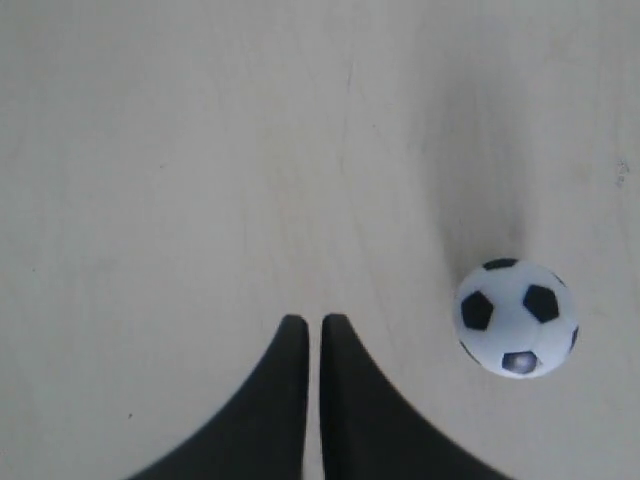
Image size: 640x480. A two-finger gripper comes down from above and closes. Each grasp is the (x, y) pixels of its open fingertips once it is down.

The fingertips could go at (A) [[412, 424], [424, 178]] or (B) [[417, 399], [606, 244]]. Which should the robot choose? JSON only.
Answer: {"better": "B", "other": "slips"}

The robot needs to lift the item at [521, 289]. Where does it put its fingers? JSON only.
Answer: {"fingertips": [[442, 372], [543, 231]]}

